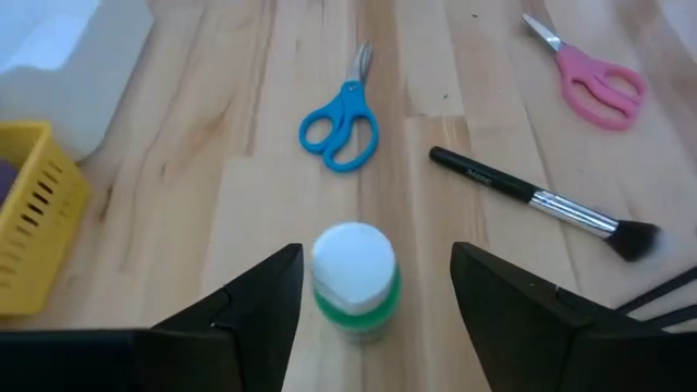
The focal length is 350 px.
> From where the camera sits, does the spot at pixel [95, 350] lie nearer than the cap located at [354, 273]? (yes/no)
yes
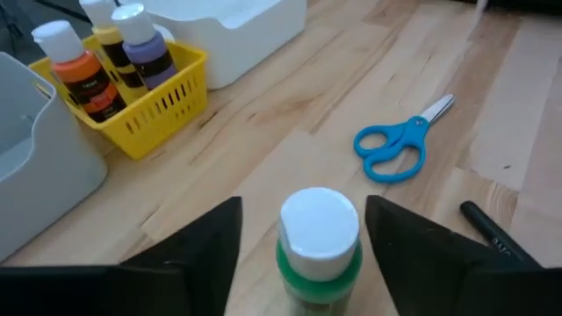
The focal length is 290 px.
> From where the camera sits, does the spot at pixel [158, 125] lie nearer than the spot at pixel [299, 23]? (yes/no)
yes
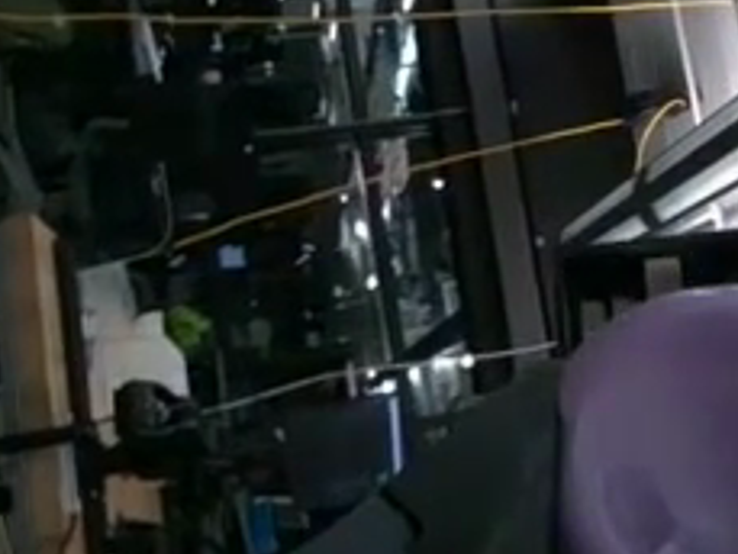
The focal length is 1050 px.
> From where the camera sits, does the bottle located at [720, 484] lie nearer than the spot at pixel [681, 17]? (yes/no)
yes
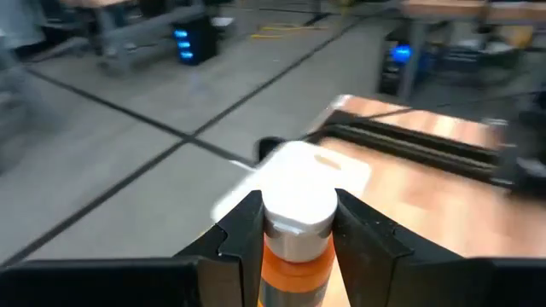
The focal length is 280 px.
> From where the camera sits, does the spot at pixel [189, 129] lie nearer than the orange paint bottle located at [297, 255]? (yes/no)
no
